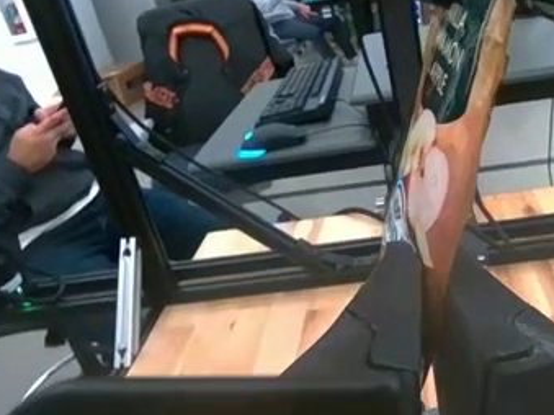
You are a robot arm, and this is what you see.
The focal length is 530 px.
[INFO] depth order the spot at (344, 87) vs the spot at (478, 352) - farther: the spot at (344, 87)
[INFO] depth order the spot at (17, 198) vs the spot at (188, 303) - farther: the spot at (17, 198)
[INFO] depth order the spot at (321, 236) vs the spot at (15, 107) - farther: the spot at (15, 107)
[INFO] distance camera to the spot at (308, 304): 0.659 metres
[INFO] real distance the spot at (478, 352) to the spot at (188, 303): 0.692 metres
